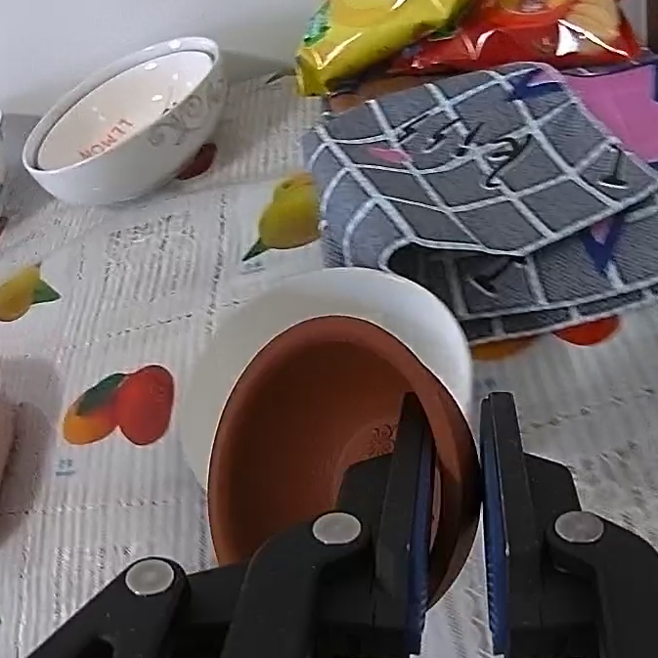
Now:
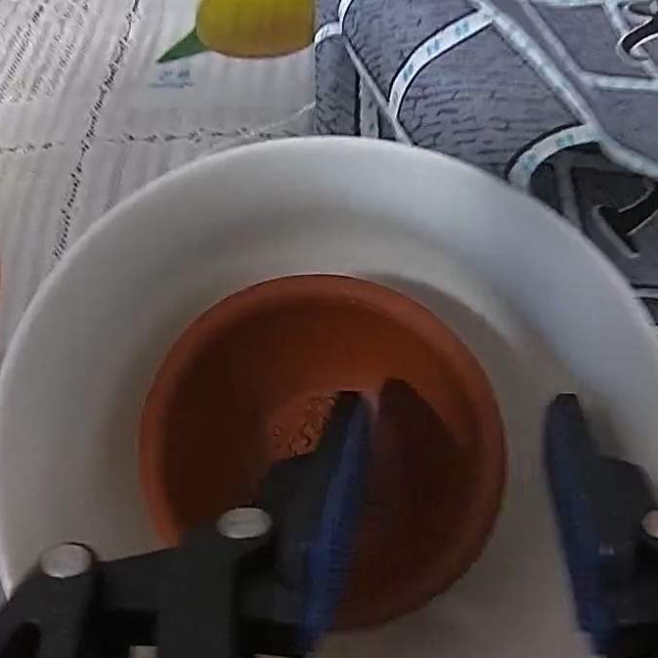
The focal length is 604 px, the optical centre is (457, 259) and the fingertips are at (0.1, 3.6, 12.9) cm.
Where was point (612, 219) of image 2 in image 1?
[481, 279]
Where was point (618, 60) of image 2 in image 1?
[479, 191]
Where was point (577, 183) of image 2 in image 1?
[459, 266]
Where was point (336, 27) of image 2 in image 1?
[324, 221]
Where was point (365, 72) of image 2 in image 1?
[335, 241]
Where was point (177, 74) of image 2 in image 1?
[254, 265]
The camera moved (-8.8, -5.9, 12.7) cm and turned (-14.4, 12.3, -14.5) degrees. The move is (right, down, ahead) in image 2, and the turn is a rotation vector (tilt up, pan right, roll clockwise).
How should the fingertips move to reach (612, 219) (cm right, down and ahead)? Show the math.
In image 1: (481, 279)
Lens distortion: small
Without the rotation = (481, 279) rotated by (14.4, -12.3, 14.5) degrees = (364, 114)
Shift in x = 364 - 612 = -248 px
Pixels from centre = 364 - 457 = -93 px
Depth = (focal length * move right - pixels from centre * move ahead) / shift = (604 * (-8.8) - (-93) * 12.7) / (-248) = (-5315.2 - (-1181.1)) / (-248) = -4134.1 / (-248) = 16.7 cm
Right of the camera = (x - centre x) * depth / focal length = (612 - 457) * 16.7 / 604 = 4.3 cm
Down from the camera = (y - centre y) * depth / focal length = (219 - 259) * 16.7 / 604 = -1.1 cm
Offset = (right, down, depth) - fingertips = (4.3, -1.1, 16.7) - (0.1, 3.6, 12.9) = (4.2, -4.7, 3.8) cm
Between the fingers? no
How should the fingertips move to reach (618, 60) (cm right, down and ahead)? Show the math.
In image 1: (479, 191)
Lens distortion: significant, but it mostly cancels in the depth
Without the rotation = (479, 191) rotated by (14.4, -12.3, 14.5) degrees = (384, 20)
Shift in x = 384 - 618 = -234 px
Pixels from centre = 384 - 457 = -73 px
Depth = (focal length * move right - pixels from centre * move ahead) / shift = (604 * (-8.8) - (-73) * 12.7) / (-234) = (-5315.2 - (-927.1)) / (-234) = -4388.1 / (-234) = 18.8 cm
Right of the camera ≈ 5.3 cm
Down from the camera ≈ -6.6 cm
Offset = (right, down, depth) - fingertips = (5.3, -6.6, 18.8) - (0.1, 3.6, 12.9) = (5.2, -10.2, 5.9) cm
Between the fingers? no
